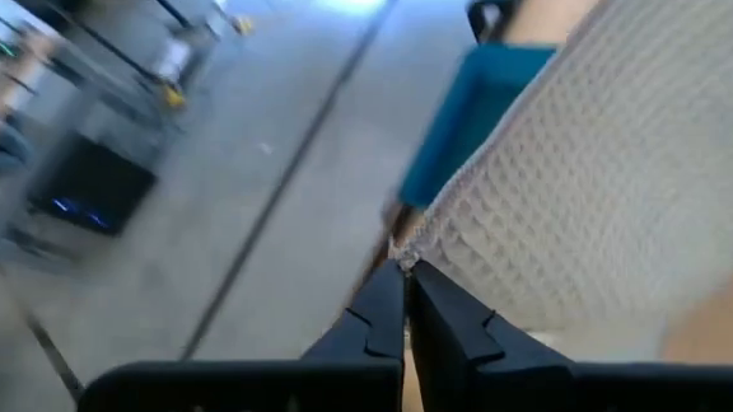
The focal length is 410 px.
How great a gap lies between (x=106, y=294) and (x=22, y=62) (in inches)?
45.96

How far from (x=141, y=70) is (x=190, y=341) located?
6.330ft

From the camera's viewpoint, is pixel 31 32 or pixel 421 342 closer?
pixel 421 342

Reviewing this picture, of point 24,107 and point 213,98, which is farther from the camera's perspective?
point 213,98

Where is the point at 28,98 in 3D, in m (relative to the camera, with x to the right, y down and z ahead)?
(-1.797, -0.571, 2.177)

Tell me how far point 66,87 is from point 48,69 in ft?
0.47

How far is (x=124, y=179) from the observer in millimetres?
2286

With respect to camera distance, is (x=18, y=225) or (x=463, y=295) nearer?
(x=463, y=295)

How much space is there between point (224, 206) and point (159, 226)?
18.38 inches

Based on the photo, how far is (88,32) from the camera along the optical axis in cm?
249.5

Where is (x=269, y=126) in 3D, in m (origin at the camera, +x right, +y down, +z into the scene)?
(-0.532, -0.433, 2.257)

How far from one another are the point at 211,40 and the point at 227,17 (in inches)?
9.75

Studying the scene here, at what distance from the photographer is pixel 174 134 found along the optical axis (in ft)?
8.83

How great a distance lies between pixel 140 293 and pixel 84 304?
44.3 centimetres

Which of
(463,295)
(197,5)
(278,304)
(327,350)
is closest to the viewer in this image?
(327,350)

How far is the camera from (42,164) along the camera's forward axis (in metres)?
1.97

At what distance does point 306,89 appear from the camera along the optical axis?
7.455 ft

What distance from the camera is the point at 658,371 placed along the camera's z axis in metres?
0.04

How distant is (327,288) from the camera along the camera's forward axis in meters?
1.58

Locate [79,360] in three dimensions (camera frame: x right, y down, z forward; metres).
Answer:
(-1.436, 0.774, 2.020)

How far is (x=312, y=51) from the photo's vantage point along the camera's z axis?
2425 millimetres

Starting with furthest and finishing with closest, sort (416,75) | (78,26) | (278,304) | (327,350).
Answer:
(78,26) → (416,75) → (278,304) → (327,350)

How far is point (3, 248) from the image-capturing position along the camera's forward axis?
2.05m
